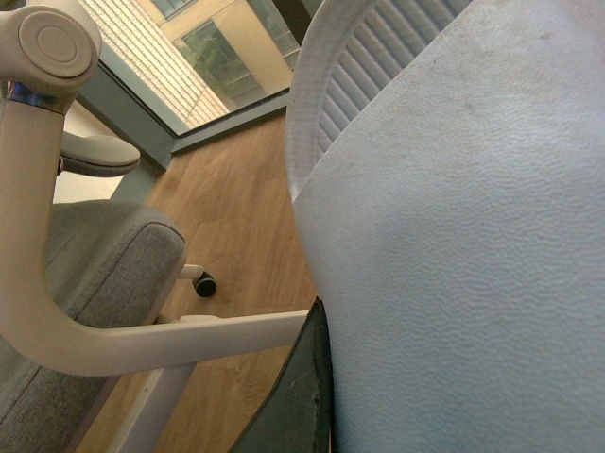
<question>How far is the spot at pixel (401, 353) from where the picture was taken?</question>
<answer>Approximately 6.4 cm.</answer>
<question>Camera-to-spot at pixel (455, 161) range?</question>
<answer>Approximately 6.3 cm.</answer>
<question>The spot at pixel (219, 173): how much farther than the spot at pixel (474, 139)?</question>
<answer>Approximately 120.1 cm.</answer>
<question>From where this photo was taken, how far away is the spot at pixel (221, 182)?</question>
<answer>Approximately 122.8 cm.</answer>
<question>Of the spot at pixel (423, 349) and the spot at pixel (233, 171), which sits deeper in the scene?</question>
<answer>The spot at pixel (233, 171).</answer>
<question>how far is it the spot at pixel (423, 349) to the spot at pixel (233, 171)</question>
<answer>Approximately 121.0 cm.</answer>
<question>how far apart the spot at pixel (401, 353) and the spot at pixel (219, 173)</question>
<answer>Approximately 125.4 cm.</answer>
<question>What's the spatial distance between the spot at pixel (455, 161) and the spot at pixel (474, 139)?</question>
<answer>Approximately 0.5 cm.</answer>
